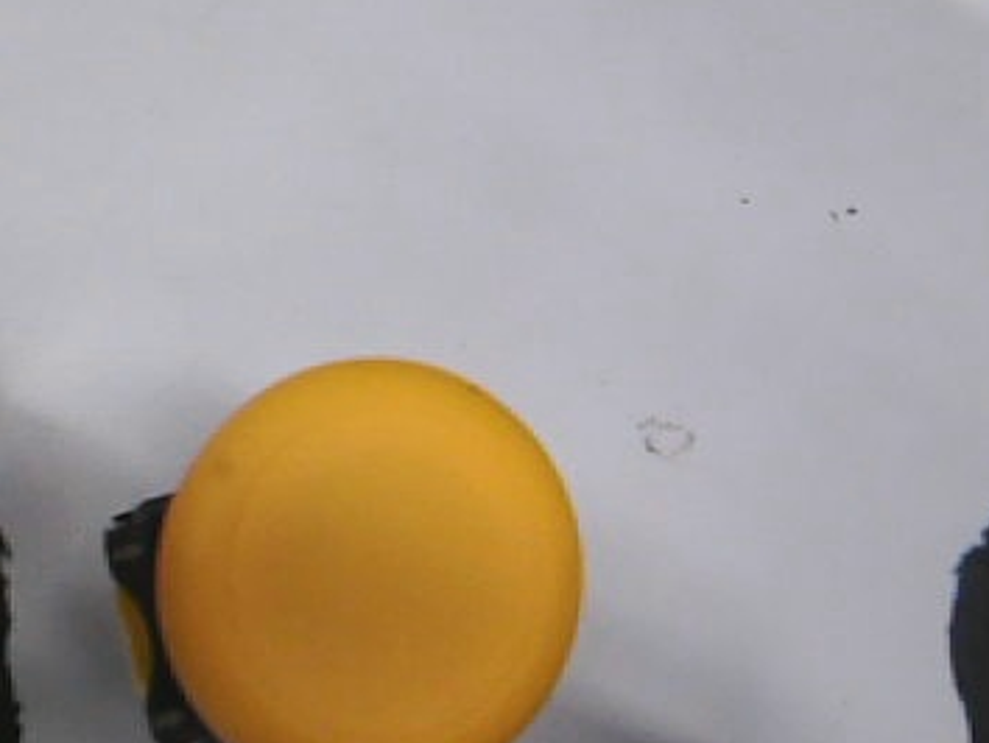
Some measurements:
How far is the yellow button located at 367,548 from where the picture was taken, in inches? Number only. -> 4.8
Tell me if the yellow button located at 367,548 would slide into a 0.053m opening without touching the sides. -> yep
